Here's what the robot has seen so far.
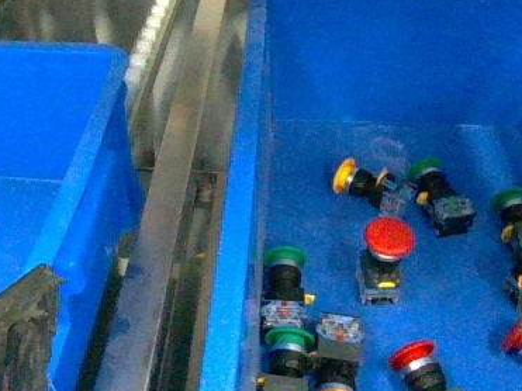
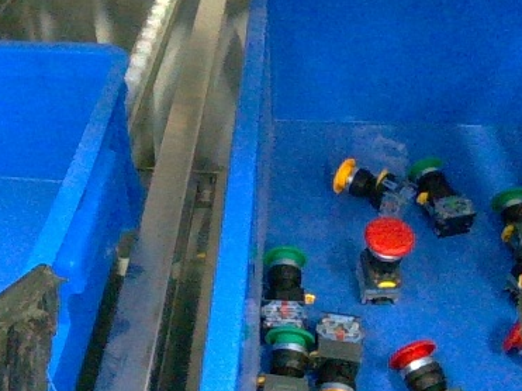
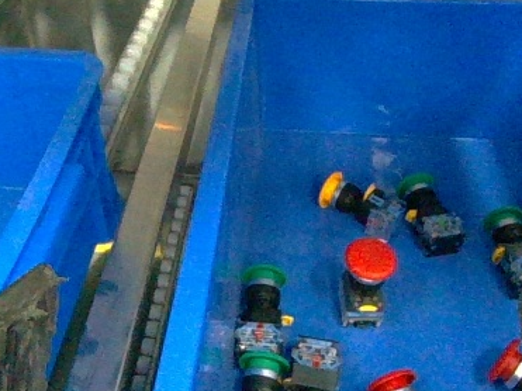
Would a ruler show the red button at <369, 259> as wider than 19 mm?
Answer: yes
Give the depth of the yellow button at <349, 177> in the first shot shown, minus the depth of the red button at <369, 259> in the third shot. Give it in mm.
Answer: 144 mm
